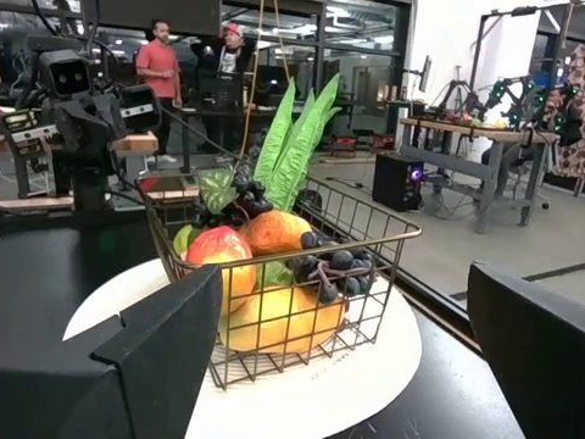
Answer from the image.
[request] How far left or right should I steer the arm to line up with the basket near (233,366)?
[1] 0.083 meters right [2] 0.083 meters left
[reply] [2] 0.083 meters left
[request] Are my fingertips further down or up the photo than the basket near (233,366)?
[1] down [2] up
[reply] [2] up
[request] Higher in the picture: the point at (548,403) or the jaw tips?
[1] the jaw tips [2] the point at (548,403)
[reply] [1] the jaw tips
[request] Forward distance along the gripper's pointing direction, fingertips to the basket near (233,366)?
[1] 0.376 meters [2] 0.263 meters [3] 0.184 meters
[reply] [3] 0.184 meters
